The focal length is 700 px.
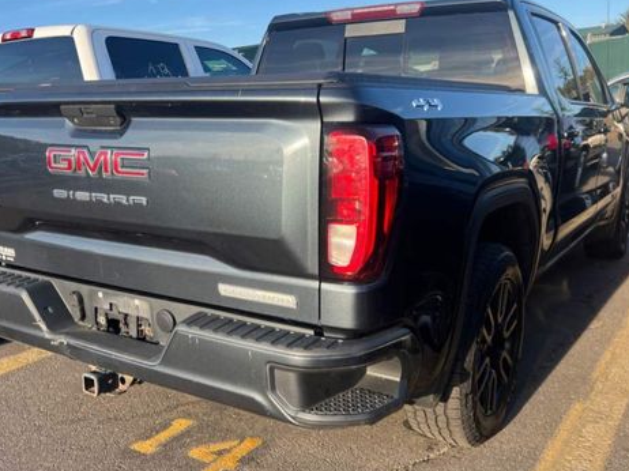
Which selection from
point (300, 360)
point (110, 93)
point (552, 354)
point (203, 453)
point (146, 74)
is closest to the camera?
point (300, 360)

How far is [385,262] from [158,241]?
849mm

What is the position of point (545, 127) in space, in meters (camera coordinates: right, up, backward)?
(1.13, 0.53, -3.53)

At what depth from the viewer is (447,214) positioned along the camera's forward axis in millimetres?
2428

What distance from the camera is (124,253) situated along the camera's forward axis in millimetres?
2593

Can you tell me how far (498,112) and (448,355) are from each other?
107cm

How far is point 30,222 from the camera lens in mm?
2905

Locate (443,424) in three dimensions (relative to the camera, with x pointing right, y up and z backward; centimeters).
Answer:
(52, -76, -285)

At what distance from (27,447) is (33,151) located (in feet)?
4.24

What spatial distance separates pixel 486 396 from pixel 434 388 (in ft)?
1.89

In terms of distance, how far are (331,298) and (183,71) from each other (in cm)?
463

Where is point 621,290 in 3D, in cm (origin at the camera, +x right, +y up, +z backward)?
(229, -41, -539)

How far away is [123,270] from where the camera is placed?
2.60 meters

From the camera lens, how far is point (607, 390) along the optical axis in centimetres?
364

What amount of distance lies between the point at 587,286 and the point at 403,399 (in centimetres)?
366

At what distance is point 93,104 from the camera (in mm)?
2508

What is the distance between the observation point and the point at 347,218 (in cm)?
212

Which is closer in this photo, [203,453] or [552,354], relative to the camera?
[203,453]

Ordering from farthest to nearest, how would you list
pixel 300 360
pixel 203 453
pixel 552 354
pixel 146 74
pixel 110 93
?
pixel 146 74 → pixel 552 354 → pixel 203 453 → pixel 110 93 → pixel 300 360

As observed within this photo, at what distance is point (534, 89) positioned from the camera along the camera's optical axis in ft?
12.0

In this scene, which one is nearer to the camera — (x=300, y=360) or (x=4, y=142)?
(x=300, y=360)

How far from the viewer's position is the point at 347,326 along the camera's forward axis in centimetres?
216
